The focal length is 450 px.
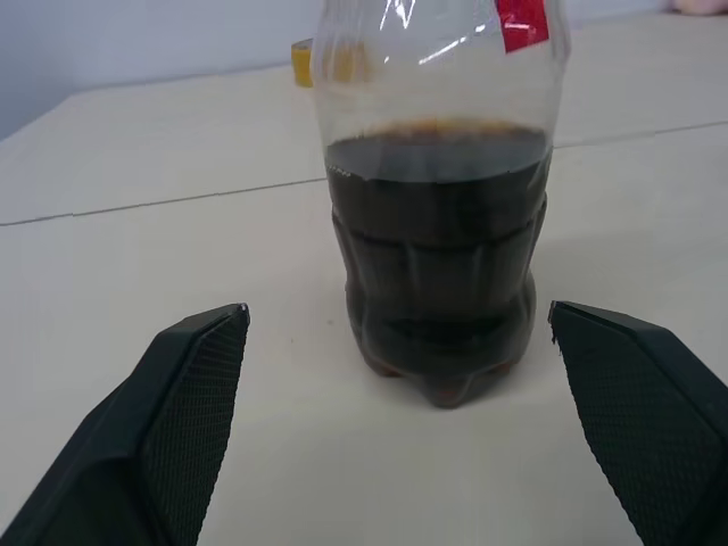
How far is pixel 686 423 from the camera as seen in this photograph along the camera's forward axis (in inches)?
2.42

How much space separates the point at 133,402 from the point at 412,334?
90 millimetres

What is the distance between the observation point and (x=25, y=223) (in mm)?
310

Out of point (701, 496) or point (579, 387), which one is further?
point (579, 387)

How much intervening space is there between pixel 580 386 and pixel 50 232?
328 millimetres

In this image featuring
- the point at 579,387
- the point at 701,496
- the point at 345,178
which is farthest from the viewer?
the point at 345,178

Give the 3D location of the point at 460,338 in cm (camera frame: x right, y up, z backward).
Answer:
(2.9, -1.9, -13.6)

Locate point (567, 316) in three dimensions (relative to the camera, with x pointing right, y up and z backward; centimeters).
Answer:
(4.3, -0.8, -9.5)

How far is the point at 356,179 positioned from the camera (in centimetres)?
11.9

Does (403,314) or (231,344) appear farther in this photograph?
(403,314)

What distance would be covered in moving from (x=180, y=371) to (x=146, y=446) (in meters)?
0.013

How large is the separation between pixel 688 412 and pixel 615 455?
0.020 metres

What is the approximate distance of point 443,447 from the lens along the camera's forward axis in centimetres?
14.4

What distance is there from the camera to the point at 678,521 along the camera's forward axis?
6.3 centimetres

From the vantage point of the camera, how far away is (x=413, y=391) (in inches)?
6.41

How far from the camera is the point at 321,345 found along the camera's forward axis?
182mm

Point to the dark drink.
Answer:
(436,261)

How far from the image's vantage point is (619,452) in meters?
0.076
